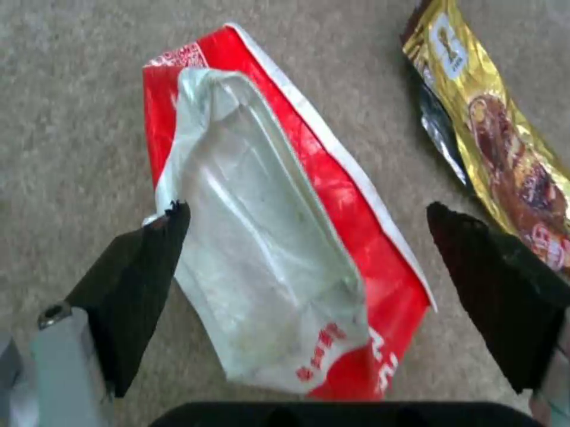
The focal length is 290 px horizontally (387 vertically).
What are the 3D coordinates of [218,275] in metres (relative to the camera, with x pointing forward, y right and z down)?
(0.133, -0.031, 0.021)

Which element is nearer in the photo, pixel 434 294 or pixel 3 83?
pixel 3 83

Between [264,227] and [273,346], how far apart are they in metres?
0.041

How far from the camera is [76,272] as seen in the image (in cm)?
13.0

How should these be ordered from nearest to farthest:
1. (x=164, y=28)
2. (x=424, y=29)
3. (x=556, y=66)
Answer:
(x=164, y=28) < (x=424, y=29) < (x=556, y=66)

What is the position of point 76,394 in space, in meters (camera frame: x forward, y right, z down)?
(0.057, -0.042, 0.027)

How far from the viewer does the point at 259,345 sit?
133 mm

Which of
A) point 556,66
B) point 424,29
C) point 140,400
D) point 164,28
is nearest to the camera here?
point 140,400

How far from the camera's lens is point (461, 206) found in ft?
0.639

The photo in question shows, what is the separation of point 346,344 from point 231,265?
0.192 feet

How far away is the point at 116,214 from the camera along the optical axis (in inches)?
5.45

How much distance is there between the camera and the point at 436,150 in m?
0.198

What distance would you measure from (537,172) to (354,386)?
0.613 feet

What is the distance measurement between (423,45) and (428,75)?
0.050ft

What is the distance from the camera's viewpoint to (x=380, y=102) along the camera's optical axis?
7.57 inches

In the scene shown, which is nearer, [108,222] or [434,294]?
[108,222]

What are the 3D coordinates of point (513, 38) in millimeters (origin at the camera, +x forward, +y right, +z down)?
(242, 192, -112)

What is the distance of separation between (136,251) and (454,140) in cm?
20.1

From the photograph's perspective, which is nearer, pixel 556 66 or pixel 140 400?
pixel 140 400

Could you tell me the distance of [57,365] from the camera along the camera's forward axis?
0.060m

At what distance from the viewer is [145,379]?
130mm

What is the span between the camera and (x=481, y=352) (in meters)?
0.177

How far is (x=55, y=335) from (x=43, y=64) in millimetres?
130
